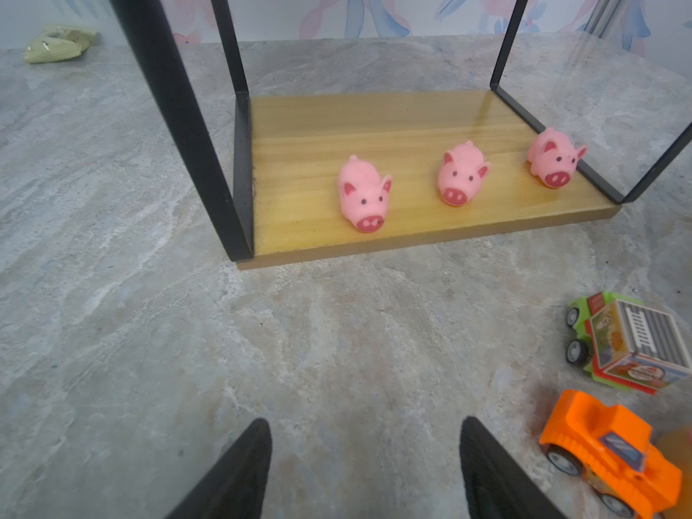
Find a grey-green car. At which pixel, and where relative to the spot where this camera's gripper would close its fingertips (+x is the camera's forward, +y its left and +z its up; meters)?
(631, 346), offset (0.024, -0.118, 0.017)

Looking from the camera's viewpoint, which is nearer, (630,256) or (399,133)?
(630,256)

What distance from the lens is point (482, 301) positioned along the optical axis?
0.572 feet

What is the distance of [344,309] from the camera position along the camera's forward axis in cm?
17.0

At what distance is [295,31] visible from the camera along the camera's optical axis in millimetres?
457

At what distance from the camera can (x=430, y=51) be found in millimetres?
437

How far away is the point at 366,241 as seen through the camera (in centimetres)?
18.9

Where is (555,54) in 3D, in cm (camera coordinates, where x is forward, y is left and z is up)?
(45.6, -34.3, 31.2)

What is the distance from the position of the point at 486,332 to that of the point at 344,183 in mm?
118

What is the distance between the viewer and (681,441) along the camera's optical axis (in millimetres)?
113

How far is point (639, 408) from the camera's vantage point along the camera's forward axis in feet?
0.449

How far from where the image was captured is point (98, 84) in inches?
13.04

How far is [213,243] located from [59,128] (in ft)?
0.681

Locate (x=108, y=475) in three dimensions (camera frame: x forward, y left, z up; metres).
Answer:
(0.124, 0.096, -0.082)

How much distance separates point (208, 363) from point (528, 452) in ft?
0.518

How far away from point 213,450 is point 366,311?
3.70 inches

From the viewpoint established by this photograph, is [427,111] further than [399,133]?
Yes

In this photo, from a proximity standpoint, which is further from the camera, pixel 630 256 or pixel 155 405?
pixel 630 256
